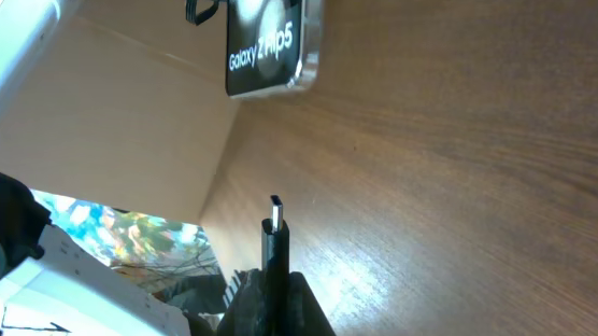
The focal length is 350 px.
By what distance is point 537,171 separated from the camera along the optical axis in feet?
0.915

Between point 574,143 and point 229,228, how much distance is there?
616mm

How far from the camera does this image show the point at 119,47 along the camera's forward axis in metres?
0.746

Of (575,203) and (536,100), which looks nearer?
(575,203)

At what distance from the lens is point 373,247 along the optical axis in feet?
1.311

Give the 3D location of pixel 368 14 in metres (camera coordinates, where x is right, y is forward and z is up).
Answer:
(0.104, 0.526, 0.232)

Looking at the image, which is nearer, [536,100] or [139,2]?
[536,100]

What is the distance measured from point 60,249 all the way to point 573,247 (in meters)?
0.407

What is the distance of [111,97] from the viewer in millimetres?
762

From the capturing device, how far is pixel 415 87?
1.338 ft

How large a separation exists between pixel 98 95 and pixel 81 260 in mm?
554

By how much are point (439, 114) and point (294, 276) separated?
0.329 meters

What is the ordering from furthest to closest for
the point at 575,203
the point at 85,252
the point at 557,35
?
the point at 85,252
the point at 557,35
the point at 575,203

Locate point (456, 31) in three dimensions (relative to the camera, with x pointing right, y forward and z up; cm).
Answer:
(16.9, 38.0, 14.7)

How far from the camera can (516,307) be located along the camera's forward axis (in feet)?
0.879

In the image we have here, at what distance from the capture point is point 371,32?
1.659 ft

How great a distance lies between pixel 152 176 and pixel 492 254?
76.3cm

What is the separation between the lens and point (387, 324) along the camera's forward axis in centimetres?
35.7

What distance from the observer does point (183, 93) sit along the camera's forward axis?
0.829m

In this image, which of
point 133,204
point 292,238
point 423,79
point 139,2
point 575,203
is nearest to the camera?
point 575,203

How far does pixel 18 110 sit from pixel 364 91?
708 mm

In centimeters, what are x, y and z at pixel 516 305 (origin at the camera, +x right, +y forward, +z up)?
(16.2, 26.8, -10.2)

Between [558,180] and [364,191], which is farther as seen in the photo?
[364,191]
